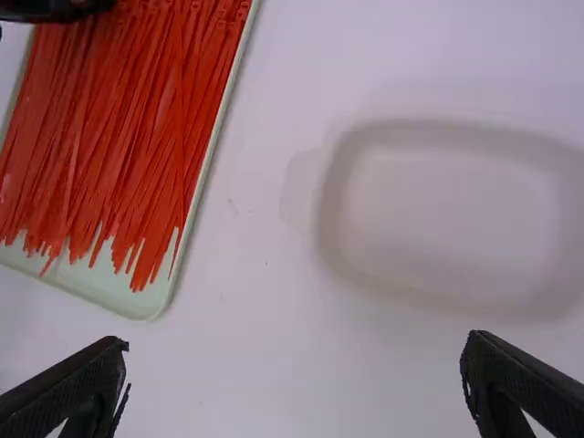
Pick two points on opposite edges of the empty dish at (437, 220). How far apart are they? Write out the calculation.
True size ~ 14.3 cm
Edges: (442, 306), (463, 122)
Size in the image = sqrt((463 - 442)**2 + (306 - 122)**2) = 185 px
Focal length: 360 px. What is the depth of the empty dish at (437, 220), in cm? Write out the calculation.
Depth = focal length * true size / size in the image = 360 * 14.3 / 185 = 27.8 cm
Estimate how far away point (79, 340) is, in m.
0.352
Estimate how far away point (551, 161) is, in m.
0.250
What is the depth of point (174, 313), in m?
0.329
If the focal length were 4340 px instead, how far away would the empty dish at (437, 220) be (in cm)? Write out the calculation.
Depth = focal length * true size / size in the image = 4340 * 14.3 / 185 = 335.5 cm
